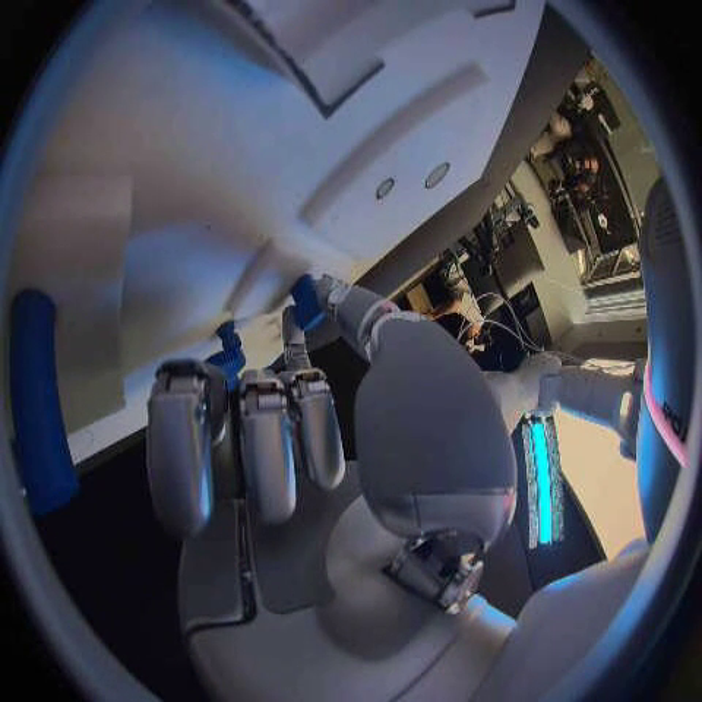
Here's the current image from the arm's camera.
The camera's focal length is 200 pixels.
Input: Does the surface at x=252, y=334 fall at a range of less than 7 centimetres from the camera?
Output: No.
Input: I want to know how far the surface at x=217, y=354 is from the camera. Round it. Don't use digits.
Output: Fifteen centimetres.
Input: What is the distance between the surface at x=338, y=195 and the surface at x=315, y=265, measured point to point? Round it. Don't use digits.
Output: Five centimetres.
